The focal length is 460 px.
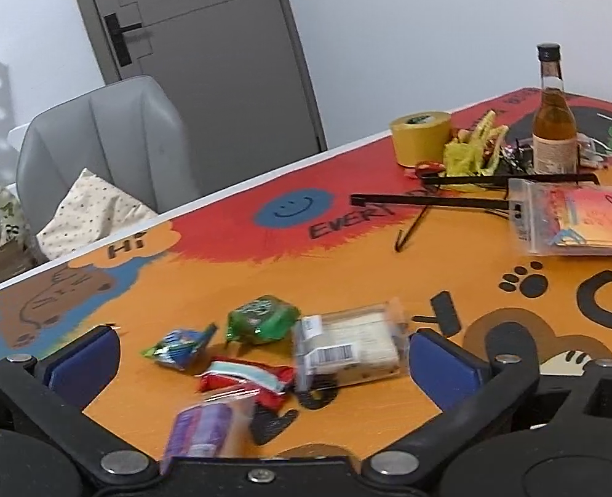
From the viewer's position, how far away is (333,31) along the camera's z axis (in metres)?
1.58

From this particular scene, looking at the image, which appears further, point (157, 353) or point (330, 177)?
point (330, 177)

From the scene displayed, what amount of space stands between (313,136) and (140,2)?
1029 millimetres

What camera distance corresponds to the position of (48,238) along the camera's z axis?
985mm

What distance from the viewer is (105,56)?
5.526 ft

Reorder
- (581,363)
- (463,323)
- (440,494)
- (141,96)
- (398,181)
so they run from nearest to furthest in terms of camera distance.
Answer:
(440,494) < (581,363) < (463,323) < (398,181) < (141,96)

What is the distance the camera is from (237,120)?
2.02 m

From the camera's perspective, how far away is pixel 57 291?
1.637 ft

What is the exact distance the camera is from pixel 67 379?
9.3 cm

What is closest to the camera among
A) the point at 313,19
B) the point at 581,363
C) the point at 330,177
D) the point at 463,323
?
the point at 581,363

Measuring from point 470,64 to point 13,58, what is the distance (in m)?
1.75

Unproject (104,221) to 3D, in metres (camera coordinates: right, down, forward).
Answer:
(-0.483, -0.061, 1.034)

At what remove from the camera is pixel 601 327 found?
0.27 m

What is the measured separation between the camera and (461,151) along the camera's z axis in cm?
47.7

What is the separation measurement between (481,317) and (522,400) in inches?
9.93

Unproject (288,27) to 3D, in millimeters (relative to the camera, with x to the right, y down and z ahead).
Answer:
(-66, -997, 1918)

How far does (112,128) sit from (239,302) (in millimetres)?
856

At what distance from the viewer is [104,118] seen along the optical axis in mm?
1057

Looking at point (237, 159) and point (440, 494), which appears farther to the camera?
point (237, 159)

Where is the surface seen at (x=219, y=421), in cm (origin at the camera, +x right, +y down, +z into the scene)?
(-4.8, 10.2, 25.2)

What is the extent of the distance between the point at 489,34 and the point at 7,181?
1862mm

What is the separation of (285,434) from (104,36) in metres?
1.89

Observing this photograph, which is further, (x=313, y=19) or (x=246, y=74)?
(x=246, y=74)
